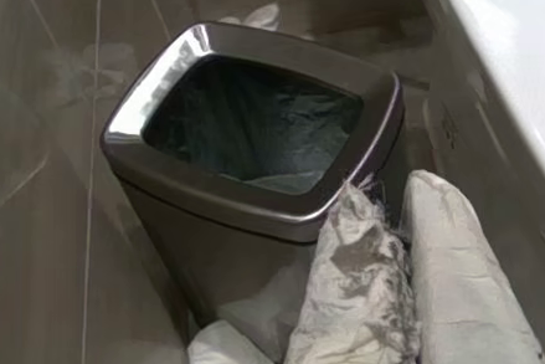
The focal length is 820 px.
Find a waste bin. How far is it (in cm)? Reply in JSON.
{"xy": [253, 122], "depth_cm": 75.3}
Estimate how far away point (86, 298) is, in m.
0.561
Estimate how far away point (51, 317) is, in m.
0.492
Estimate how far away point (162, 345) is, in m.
0.738
